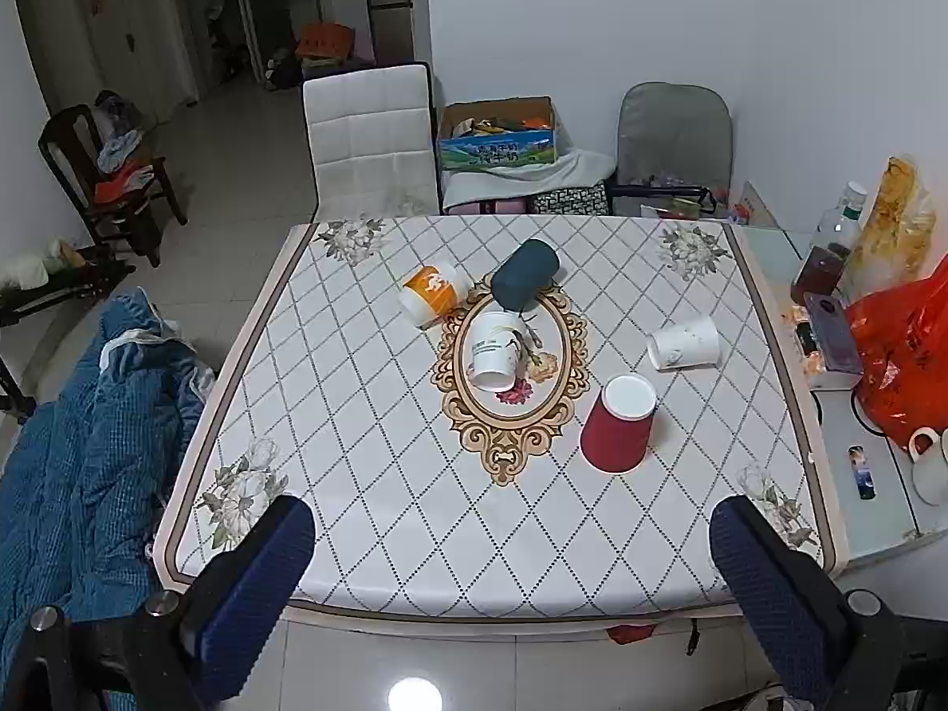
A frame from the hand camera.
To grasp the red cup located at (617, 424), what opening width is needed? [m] approx. 0.073 m
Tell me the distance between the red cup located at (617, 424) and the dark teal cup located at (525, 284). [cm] approx. 28.4 cm
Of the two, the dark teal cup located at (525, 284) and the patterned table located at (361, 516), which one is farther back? the dark teal cup
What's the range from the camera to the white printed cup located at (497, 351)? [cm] approx. 62.5 cm
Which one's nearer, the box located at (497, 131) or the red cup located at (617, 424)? the red cup
